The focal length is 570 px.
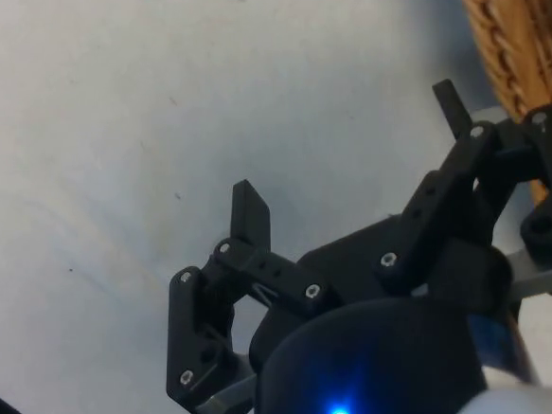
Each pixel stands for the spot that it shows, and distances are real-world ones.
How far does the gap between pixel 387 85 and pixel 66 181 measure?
0.21 m

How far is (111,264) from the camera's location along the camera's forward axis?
0.43m

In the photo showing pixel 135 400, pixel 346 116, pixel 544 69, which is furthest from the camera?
pixel 135 400

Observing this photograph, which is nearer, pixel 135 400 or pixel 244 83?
pixel 244 83

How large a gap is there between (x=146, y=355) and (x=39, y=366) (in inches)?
3.88

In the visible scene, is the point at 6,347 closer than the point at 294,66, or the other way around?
the point at 294,66

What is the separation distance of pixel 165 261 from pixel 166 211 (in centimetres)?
4.7

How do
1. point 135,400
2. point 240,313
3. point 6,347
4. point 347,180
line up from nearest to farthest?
point 347,180, point 240,313, point 6,347, point 135,400

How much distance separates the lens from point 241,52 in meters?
0.32

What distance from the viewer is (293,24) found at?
31.3 centimetres

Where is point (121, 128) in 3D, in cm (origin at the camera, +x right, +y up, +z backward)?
(-9.5, 4.8, -35.5)

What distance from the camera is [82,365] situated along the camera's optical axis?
50.3 cm

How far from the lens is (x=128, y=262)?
0.42 m

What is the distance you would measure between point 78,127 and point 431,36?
0.699 ft

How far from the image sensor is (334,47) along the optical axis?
320 millimetres

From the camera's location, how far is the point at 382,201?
38.3 centimetres

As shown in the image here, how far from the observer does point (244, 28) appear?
1.036ft

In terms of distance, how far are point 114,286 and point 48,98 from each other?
0.16 metres

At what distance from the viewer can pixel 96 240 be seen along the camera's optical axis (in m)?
0.41

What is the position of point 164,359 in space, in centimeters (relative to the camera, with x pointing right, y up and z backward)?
(-9.6, -13.2, -49.5)

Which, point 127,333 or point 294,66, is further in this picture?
point 127,333

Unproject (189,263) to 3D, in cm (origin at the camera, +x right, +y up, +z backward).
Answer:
(-6.4, -4.2, -42.3)
